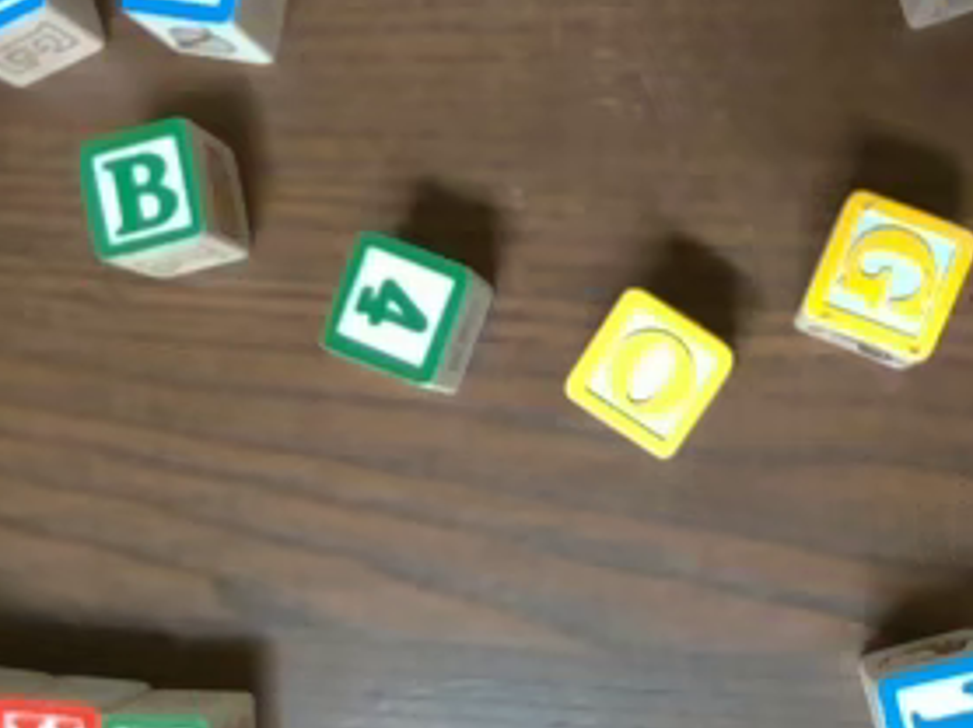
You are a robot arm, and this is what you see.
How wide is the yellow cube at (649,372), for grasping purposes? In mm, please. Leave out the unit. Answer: 30
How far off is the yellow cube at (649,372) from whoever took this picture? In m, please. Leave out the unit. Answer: 0.262
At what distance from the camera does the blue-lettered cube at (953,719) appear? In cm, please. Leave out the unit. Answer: 25.4
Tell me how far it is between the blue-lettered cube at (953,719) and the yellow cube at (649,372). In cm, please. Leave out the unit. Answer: 10.4
